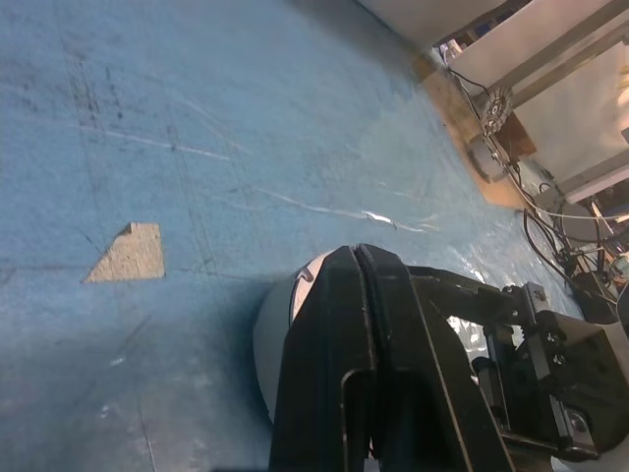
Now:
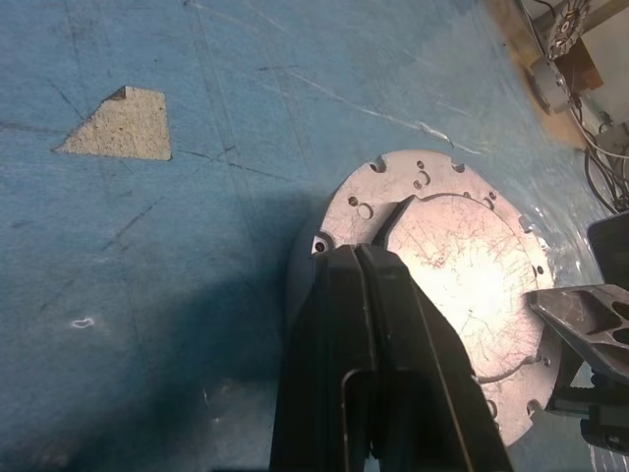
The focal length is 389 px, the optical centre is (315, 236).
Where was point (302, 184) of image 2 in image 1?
[265, 281]
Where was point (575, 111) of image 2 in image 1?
[514, 176]
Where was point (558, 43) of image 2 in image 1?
[491, 123]
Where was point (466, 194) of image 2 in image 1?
hidden
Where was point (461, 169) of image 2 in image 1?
hidden
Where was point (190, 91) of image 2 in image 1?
[177, 219]
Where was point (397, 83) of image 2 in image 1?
[346, 180]
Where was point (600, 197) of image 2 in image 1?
[540, 253]
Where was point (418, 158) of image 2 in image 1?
hidden
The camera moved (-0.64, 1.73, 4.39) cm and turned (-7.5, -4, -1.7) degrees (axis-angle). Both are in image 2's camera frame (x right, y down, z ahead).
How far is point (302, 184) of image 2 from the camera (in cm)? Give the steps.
Match in image 1: (265, 281)
Lens distortion: small
With the camera's turn undone = (265, 281) rotated by (7.5, 4, 1.7) degrees = (292, 229)
Parallax in y = 229 − 184 = 45 px
Pixels from centre = 229 − 236 = -7 px
Depth = (focal length × move down − pixels from centre × move ahead) ÷ parallax = (389 × 1.73 − (-7) × 4.39) ÷ 45 = (672.97 − (-30.73)) ÷ 45 = 703.7 ÷ 45 = 15.6 cm
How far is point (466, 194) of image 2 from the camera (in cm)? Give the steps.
Match in image 1: hidden, so can't triangulate
Estimated depth ≈ 13.8 cm
